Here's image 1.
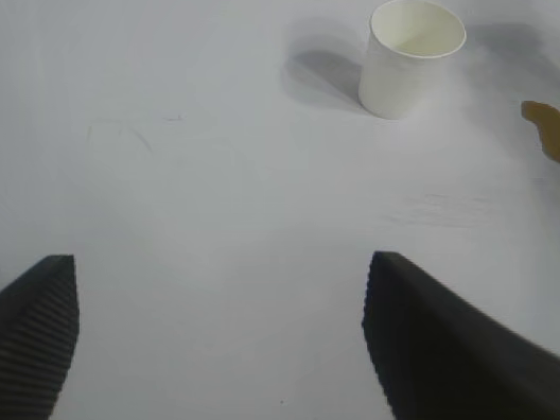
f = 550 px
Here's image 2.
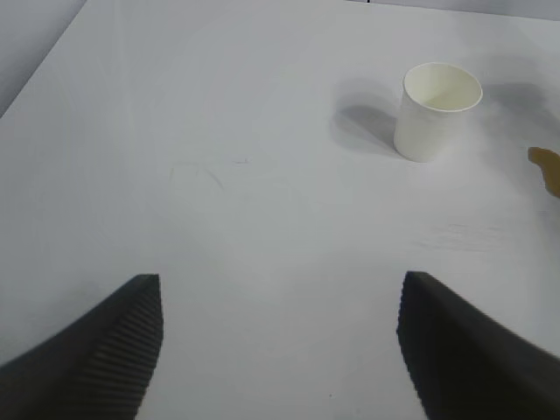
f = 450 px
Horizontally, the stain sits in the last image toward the right.
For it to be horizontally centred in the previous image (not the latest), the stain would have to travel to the left.
